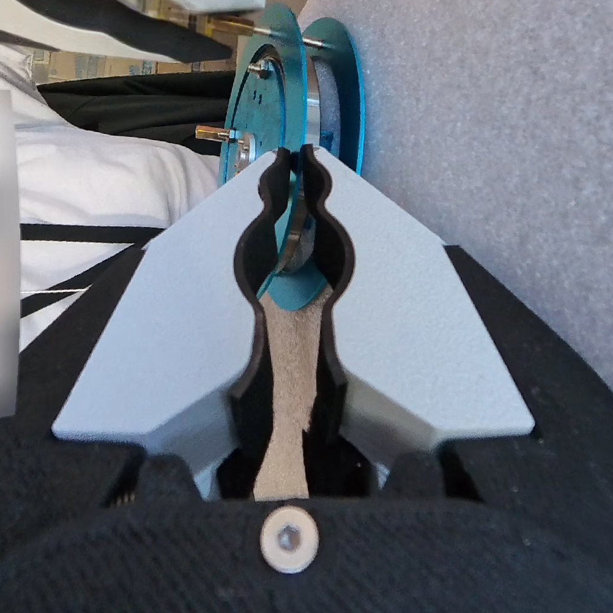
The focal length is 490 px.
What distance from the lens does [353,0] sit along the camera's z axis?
15.6cm

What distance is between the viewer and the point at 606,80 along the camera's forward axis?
0.071 metres

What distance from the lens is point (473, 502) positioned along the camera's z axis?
0.065m

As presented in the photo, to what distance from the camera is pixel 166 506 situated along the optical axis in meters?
0.059

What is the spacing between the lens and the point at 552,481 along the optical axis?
6.6cm

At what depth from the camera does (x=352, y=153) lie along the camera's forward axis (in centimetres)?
14.9

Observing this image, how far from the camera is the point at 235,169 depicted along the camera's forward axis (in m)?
0.213

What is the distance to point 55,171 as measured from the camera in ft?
1.487

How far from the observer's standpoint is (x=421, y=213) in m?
0.120
